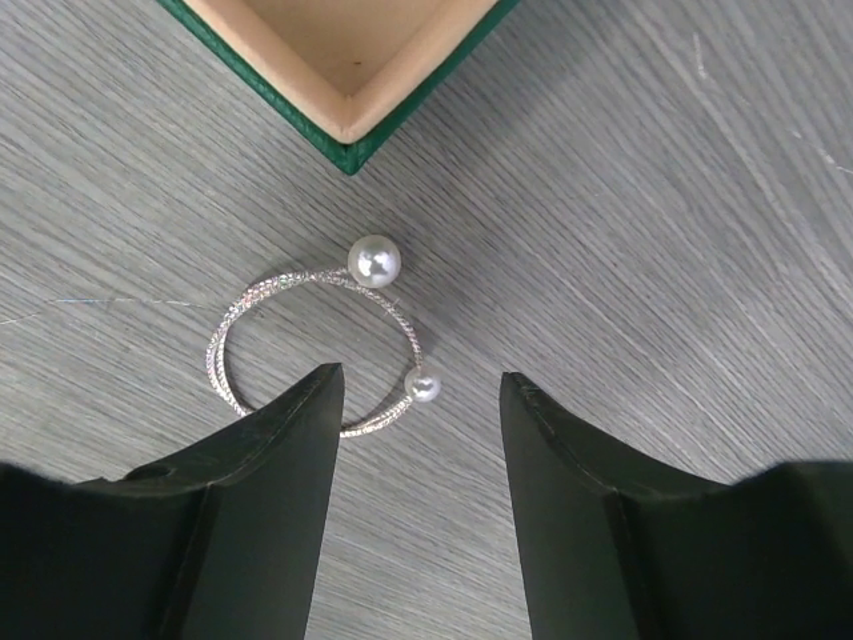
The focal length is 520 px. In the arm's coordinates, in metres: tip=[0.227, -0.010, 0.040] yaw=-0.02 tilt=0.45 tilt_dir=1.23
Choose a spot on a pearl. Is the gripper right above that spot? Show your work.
Pearl: pixel (375, 263)
Where the gripper would land: (407, 336)
Gap right in the picture ≈ -0.011 m
Gap up in the picture ≈ 0.031 m
Picture right, in the arm's axes = (cos(yaw), sin(yaw)) = (cos(-0.02), sin(-0.02)) = (1.000, -0.020)
Picture up, in the arm's axes = (-sin(yaw), cos(yaw)) = (0.020, 1.000)
Move = gap right × picture right + gap up × picture up = -0.011 × (1.000, -0.020) + 0.031 × (0.020, 1.000) = (-0.010, 0.031) m
Target = tip + move = (0.227, -0.010) + (-0.010, 0.031) = (0.217, 0.021) m
Distance to move = √((-0.010)² + 0.031²) = 0.033 m
Lined up (within 0.02 m)? 0.033 ≥ 0.02, so no
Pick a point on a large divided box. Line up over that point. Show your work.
Large divided box: pixel (344, 67)
Where the gripper would land: (407, 336)
Gap right in the picture ≈ -0.017 m
Gap up in the picture ≈ 0.082 m
Picture right, in the arm's axes = (cos(yaw), sin(yaw)) = (cos(-0.02), sin(-0.02)) = (1.000, -0.020)
Picture up, in the arm's axes = (-sin(yaw), cos(yaw)) = (0.020, 1.000)
Move = gap right × picture right + gap up × picture up = -0.017 × (1.000, -0.020) + 0.082 × (0.020, 1.000) = (-0.015, 0.082) m
Target = tip + move = (0.227, -0.010) + (-0.015, 0.082) = (0.212, 0.072) m
Distance to move = √((-0.015)² + 0.082²) = 0.083 m
Already lined up (within 0.02 m)? 0.083 ≥ 0.02, so no
